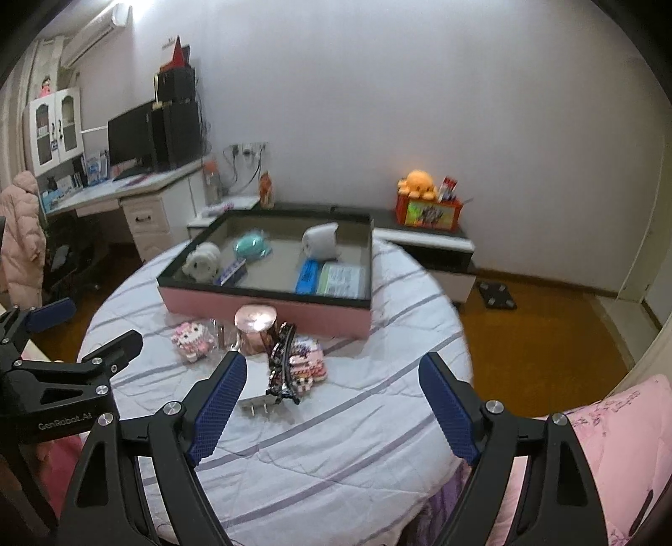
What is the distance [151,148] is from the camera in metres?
0.962

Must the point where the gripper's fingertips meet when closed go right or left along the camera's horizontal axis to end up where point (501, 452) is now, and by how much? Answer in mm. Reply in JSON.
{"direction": "right", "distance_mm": 48}

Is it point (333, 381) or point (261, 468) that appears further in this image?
point (333, 381)

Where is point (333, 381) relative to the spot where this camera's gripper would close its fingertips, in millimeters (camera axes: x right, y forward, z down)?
(1, 122, 59)

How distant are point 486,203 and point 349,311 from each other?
4.957 ft

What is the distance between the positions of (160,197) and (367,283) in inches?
44.18

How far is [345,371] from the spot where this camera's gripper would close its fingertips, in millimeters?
143

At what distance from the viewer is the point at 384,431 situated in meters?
0.207

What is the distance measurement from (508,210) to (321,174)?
1202 mm

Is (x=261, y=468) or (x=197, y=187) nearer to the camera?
(x=261, y=468)

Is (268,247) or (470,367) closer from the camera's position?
(470,367)

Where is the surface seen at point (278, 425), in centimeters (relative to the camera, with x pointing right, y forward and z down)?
(-4.8, 21.1, 12.6)

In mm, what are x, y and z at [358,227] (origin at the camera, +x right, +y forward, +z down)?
(49, 458, -109)

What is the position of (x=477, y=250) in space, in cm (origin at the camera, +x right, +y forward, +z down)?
(98.1, 153.0, -25.4)

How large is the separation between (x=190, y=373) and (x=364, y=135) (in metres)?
1.360

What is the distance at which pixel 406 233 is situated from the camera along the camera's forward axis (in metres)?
1.208

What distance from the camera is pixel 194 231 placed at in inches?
48.12

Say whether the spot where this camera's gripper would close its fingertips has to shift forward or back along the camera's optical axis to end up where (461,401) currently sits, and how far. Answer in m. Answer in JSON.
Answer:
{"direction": "back", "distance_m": 0.054}

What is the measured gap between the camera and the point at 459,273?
3.909 feet

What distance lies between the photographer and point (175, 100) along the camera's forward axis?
2.887ft

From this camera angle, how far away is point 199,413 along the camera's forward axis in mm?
70

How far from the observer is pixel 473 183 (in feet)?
4.172

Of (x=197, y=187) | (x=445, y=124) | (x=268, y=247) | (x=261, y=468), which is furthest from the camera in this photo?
(x=197, y=187)

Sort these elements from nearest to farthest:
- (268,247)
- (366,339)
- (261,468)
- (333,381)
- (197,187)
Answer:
(261,468)
(333,381)
(366,339)
(268,247)
(197,187)

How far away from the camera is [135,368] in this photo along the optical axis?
0.780ft

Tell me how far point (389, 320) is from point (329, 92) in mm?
1294

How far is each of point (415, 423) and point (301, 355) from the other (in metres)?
0.131
